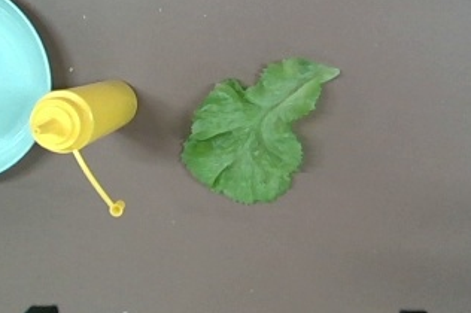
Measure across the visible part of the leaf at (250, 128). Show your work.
Physical span ~ 13.9 cm
Edge pixels: (224, 194), (278, 63)
Span in the image = sqrt((278 - 224)**2 + (194 - 63)**2) = 142 px
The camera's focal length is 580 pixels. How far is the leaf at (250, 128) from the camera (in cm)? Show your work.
Depth = focal length * physical span / span in the image = 580 * 13.9 / 142 = 56.8 cm
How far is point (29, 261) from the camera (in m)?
0.592
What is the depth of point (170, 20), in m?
0.554
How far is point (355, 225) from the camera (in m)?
0.578
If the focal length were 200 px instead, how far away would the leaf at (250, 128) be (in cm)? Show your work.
Depth = focal length * physical span / span in the image = 200 * 13.9 / 142 = 19.6 cm
